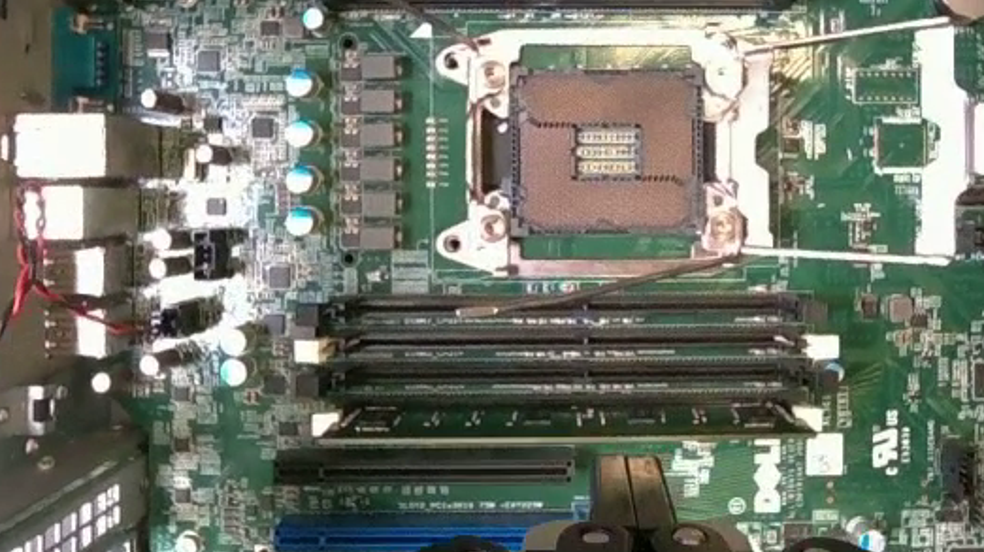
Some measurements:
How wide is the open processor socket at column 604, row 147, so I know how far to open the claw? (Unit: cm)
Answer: 8.7
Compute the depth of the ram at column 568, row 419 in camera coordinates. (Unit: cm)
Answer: 22.4
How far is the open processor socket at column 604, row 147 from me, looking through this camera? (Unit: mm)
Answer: 230
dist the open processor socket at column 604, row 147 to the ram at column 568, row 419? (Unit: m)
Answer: 0.083
